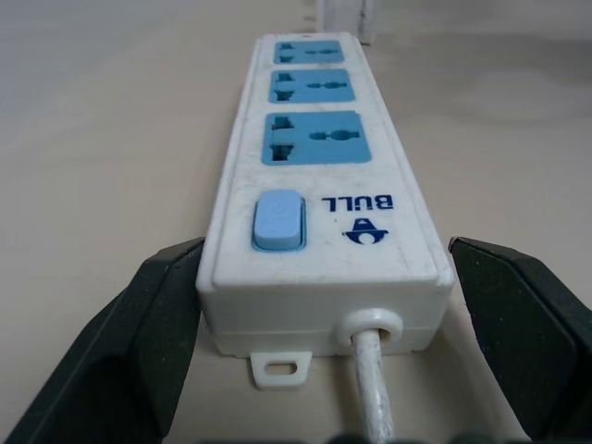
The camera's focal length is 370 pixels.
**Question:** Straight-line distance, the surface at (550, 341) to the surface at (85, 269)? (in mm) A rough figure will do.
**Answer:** 128

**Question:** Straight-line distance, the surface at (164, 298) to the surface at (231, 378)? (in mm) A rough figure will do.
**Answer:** 38

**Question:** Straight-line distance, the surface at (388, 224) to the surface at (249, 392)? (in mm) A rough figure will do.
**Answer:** 55

